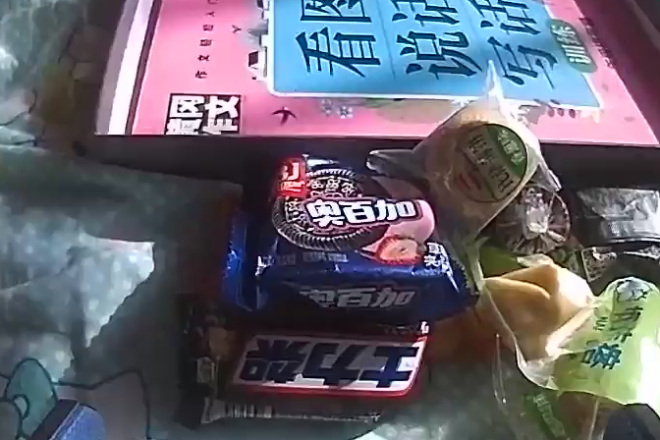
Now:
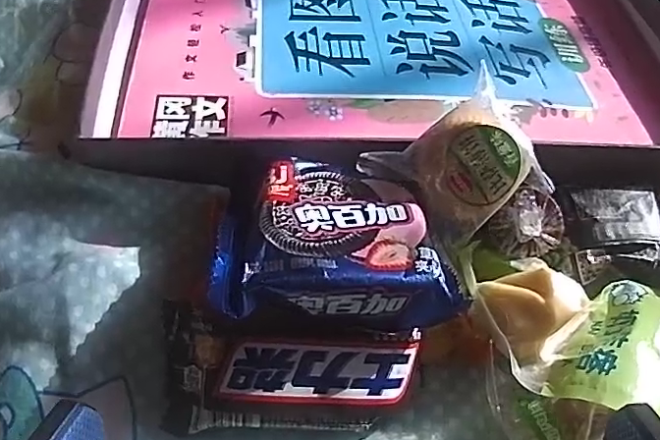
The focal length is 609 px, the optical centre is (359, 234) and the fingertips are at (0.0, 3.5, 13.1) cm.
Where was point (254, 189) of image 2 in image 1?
[267, 186]
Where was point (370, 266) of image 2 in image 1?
[380, 260]
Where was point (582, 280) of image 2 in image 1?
[588, 277]
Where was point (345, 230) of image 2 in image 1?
[355, 225]
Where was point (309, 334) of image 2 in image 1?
[320, 327]
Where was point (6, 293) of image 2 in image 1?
[22, 286]
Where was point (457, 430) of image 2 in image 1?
[464, 423]
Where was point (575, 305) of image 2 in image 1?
[580, 301]
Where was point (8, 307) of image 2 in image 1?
[24, 301]
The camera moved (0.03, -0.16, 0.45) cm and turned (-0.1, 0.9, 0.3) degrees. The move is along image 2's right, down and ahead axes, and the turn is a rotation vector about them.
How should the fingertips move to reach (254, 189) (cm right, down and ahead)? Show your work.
In image 1: (267, 186)
Lens distortion: small
Without the rotation = (267, 186) rotated by (0.1, -0.9, -0.3) degrees = (257, 185)
Disparity in y = 185 − 189 = -4 px, too small to triangulate
Estimated depth ≈ 19.0 cm
Right of the camera = (x − centre x) × depth ÷ focal length = (254 − 359) × 19.0 ÷ 609 = -3.3 cm
Down from the camera = (y − centre y) × depth ÷ focal length = (189 − 234) × 19.0 ÷ 609 = -1.4 cm
Offset = (right, down, depth) − fingertips = (-3.3, -1.4, 19.0) − (0.0, 3.5, 13.1) = (-3.3, -4.9, 5.9) cm
Between the fingers? no
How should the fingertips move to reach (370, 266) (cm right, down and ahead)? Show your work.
In image 1: (380, 260)
Lens distortion: small
Without the rotation = (380, 260) rotated by (0.1, -0.9, -0.3) degrees = (371, 259)
Disparity in y = 259 − 266 = -7 px, too small to triangulate
Estimated depth ≈ 16.6 cm
Right of the camera = (x − centre x) × depth ÷ focal length = (370 − 359) × 16.6 ÷ 609 = 0.3 cm
Down from the camera = (y − centre y) × depth ÷ focal length = (266 − 234) × 16.6 ÷ 609 = 0.9 cm
Offset = (right, down, depth) − fingertips = (0.3, 0.9, 16.6) − (0.0, 3.5, 13.1) = (0.3, -2.6, 3.5) cm
Between the fingers? no
